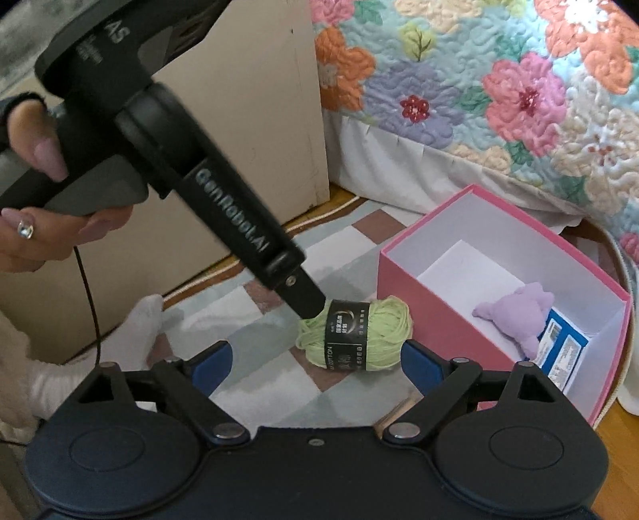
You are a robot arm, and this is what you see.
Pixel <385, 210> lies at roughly 50 cm from the camera.
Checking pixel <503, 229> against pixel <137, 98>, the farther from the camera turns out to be pixel <503, 229>.
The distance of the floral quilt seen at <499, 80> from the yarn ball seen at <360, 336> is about 41 cm.
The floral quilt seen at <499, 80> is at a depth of 30 cm.
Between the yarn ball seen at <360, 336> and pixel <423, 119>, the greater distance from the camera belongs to pixel <423, 119>.
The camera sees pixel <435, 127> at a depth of 39 cm.
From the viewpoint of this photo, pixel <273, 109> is 36 cm away.
